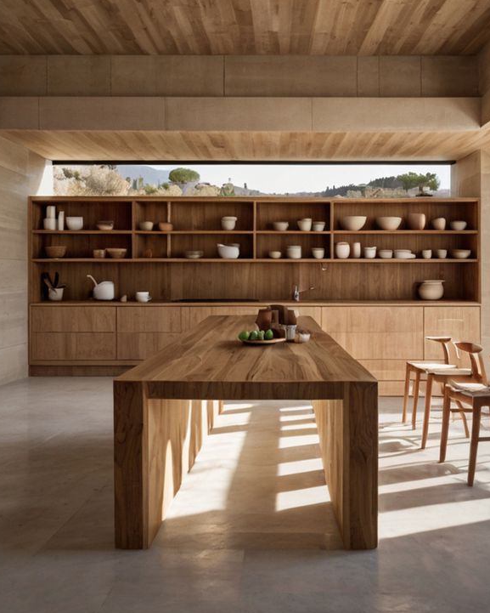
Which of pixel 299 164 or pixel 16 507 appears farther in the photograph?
pixel 299 164

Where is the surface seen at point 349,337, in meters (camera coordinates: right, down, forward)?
(1.17, 0.35, 6.84)

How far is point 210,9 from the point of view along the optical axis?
16.3 ft

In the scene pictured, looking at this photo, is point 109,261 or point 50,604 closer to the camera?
point 50,604

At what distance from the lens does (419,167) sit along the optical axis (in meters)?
7.83

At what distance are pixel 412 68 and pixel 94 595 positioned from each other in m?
5.56

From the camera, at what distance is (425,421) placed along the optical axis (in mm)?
4224

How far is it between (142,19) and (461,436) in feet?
13.9

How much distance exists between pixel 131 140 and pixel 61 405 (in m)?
2.83

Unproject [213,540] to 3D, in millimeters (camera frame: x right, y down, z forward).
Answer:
(-135, 1012, 2702)

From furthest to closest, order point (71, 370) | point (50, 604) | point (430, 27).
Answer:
point (71, 370), point (430, 27), point (50, 604)

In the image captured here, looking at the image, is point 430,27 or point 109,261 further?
point 109,261

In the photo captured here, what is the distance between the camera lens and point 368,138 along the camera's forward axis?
20.9 ft

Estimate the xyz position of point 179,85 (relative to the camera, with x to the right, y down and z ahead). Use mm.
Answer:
(-651, -2200, 6074)

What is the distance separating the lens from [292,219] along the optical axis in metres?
7.74

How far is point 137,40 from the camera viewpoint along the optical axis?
5660 millimetres

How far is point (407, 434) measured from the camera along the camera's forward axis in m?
4.64

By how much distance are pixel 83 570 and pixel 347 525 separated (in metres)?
1.07

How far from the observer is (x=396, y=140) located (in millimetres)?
6474

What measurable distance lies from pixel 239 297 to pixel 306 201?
4.81 feet

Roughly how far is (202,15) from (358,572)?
175 inches

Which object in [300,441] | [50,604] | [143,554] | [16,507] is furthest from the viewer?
[300,441]

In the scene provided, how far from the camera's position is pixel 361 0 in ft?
15.6
